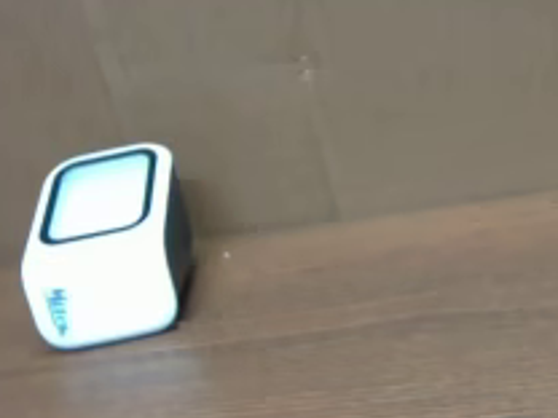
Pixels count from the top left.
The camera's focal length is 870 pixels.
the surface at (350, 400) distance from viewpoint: 44.4cm.
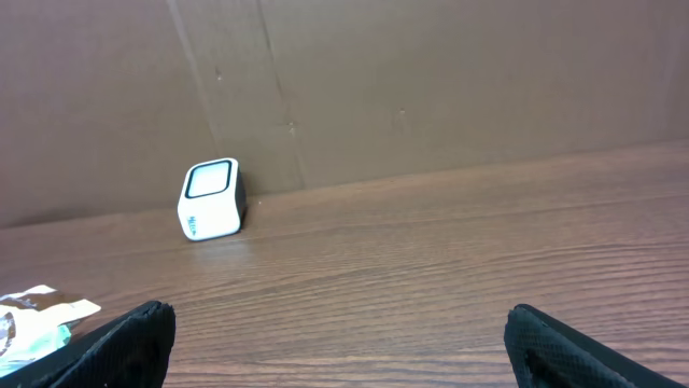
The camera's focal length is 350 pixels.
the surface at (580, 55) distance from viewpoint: 52.1cm.
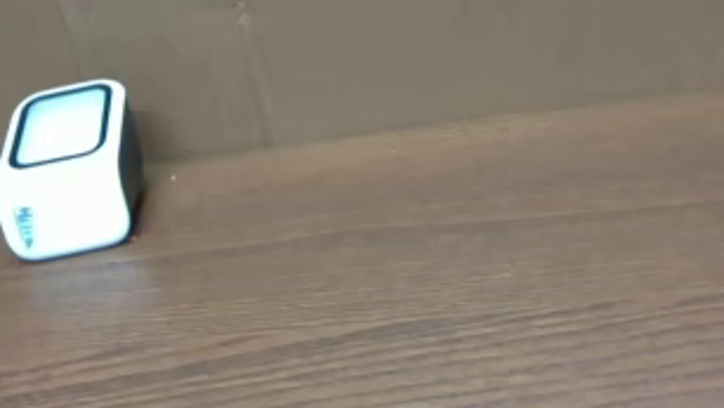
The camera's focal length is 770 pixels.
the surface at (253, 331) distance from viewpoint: 42.7cm.
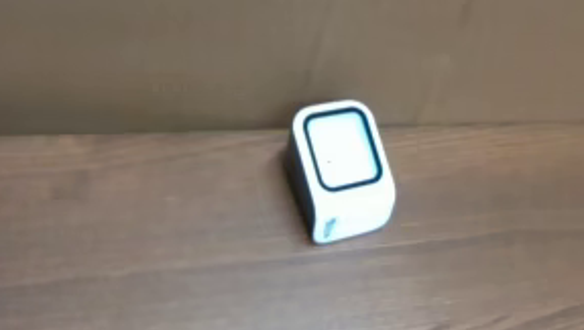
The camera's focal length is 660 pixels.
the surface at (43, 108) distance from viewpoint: 70.5cm.
